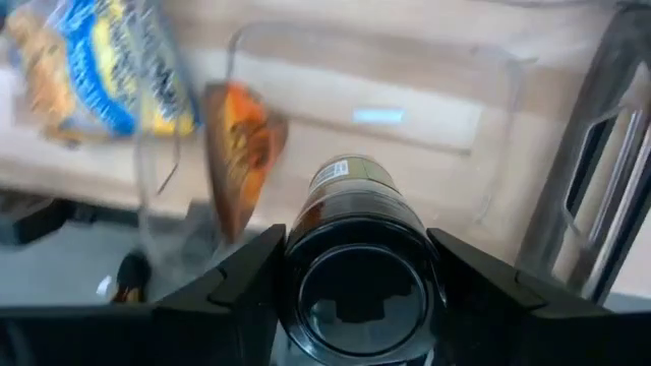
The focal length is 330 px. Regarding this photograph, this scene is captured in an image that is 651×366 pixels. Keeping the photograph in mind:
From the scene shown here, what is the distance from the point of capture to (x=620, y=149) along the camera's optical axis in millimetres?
251

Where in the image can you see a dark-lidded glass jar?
(355,244)

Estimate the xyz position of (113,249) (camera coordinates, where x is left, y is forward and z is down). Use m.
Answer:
(0.193, 0.298, 0.058)

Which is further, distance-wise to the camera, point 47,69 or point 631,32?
point 631,32

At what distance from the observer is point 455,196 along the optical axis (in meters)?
0.287

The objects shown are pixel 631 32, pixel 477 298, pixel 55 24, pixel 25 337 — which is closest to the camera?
pixel 25 337

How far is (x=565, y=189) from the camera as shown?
0.888ft

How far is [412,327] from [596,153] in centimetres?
26.8

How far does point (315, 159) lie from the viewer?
27.7 cm

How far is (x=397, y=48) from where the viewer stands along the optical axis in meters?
0.253

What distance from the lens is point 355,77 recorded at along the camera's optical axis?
25.9 centimetres

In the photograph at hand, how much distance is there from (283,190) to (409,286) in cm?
21.4

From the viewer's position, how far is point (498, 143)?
10.79 inches

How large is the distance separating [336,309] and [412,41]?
23.1 cm

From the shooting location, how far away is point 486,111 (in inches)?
10.50

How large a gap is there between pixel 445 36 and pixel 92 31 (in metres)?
0.244

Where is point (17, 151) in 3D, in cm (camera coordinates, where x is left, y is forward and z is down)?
(25.8, 27.4, -2.8)

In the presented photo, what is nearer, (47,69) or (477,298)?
(477,298)
